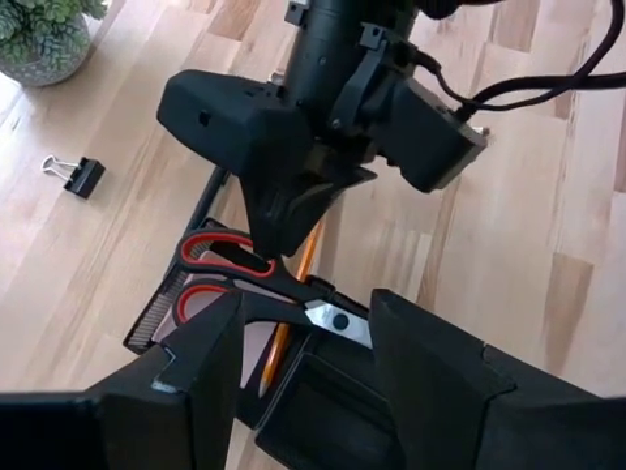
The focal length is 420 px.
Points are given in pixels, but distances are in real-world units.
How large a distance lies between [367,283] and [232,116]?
203mm

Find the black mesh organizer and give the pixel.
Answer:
(305, 391)

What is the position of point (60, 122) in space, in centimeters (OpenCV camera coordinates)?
(-23.2, -10.4, 36.9)

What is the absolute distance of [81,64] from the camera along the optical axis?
391 millimetres

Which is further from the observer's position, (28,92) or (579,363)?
(28,92)

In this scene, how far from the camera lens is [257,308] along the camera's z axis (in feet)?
0.91

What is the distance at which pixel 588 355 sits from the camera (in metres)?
0.33

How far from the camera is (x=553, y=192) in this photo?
36.9 cm

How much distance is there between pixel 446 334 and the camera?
0.08m

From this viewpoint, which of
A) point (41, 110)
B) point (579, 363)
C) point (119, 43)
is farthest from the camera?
point (119, 43)

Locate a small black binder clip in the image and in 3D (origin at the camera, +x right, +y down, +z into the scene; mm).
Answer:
(80, 172), at (-198, -53, 343)

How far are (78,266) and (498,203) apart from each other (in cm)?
34.8

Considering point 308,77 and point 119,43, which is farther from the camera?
point 119,43

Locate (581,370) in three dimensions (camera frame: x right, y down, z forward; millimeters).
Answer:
(194, 98, 322)

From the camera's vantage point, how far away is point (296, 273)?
315 millimetres

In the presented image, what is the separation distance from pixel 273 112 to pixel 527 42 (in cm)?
35.8

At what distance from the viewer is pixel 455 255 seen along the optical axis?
0.34 m

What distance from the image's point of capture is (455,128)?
196 mm

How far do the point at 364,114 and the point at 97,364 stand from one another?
0.26 m
